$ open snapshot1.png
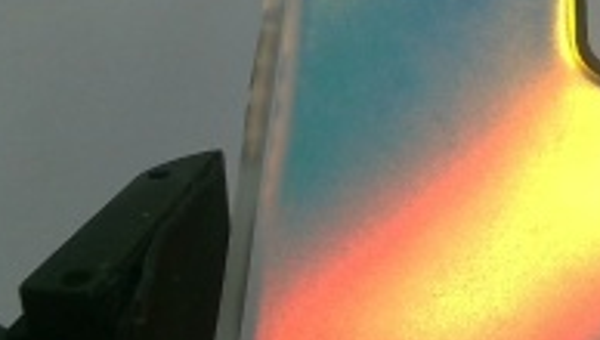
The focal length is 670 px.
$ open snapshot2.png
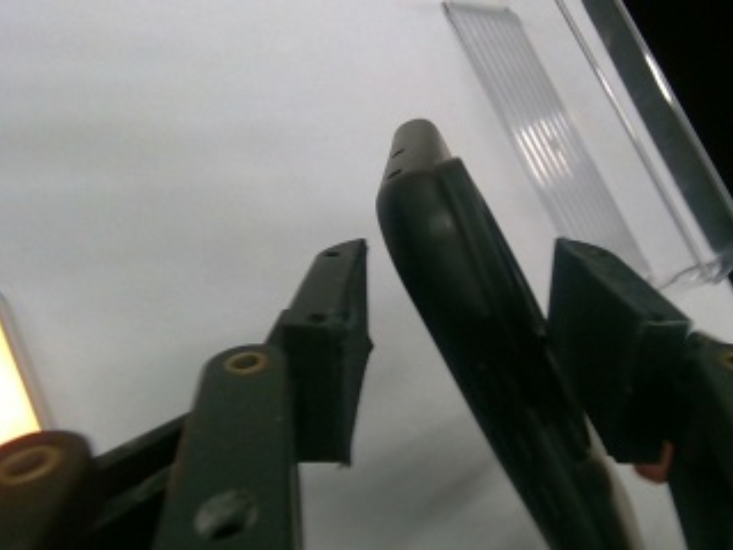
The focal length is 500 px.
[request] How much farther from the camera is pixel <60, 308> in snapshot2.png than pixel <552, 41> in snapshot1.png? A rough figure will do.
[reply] 76 mm
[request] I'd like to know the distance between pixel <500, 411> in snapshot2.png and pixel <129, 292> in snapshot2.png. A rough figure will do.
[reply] 138 mm
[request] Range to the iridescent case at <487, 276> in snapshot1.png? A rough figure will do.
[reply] 84 mm
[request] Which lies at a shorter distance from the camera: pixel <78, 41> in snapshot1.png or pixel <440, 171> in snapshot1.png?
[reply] Pixel <440, 171> in snapshot1.png
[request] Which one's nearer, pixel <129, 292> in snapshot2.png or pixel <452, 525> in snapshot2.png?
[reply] Pixel <129, 292> in snapshot2.png
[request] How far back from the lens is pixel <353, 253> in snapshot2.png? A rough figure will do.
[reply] 112 mm
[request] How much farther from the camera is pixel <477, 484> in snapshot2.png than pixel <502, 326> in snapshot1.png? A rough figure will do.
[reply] 140 mm
